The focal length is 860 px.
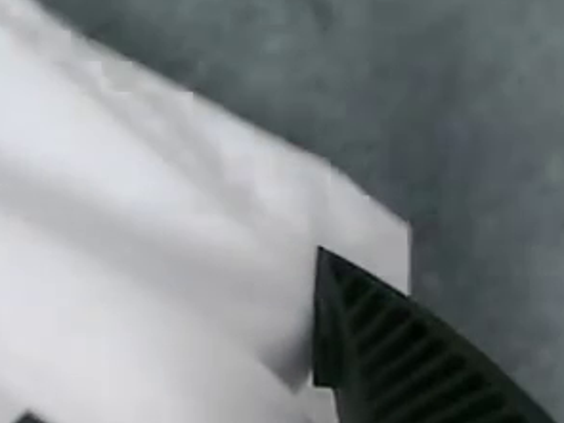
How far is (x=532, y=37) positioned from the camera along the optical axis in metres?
0.211

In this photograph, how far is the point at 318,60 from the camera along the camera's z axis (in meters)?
0.185

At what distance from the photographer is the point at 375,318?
11.7 centimetres

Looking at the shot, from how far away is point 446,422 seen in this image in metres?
0.096

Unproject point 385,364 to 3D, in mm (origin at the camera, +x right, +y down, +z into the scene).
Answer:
(13, 19, 107)

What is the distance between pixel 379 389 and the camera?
0.338 feet

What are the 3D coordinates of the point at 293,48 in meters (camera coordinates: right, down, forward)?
(0.002, -0.035, 0.183)

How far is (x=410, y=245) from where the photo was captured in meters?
0.188

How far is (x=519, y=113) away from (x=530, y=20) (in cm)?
2.6

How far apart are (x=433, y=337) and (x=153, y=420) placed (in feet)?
0.116

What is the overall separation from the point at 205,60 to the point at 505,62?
78 mm

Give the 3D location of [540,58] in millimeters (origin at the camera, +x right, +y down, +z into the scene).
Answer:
(65, -39, 212)

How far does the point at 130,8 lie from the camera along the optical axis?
0.169m

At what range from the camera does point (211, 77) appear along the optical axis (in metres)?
0.174

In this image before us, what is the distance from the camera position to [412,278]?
0.617ft

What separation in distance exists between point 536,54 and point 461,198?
0.150 feet
